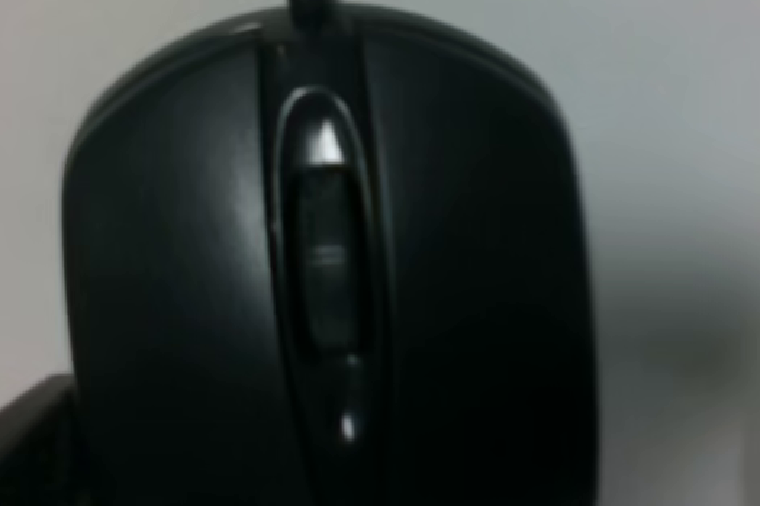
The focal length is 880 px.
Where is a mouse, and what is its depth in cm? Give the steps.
Pixel: (325, 264)
Edge pixels: (63, 198), (580, 198)
Span in pixels = 580 − 63 = 517 px
Real span ≈ 5.6 cm
Depth = focal length × real span / span in pixels = 880 × 5.6 / 517 = 9.5 cm
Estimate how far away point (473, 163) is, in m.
0.09
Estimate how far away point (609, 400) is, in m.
0.13
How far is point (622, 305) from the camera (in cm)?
12.8
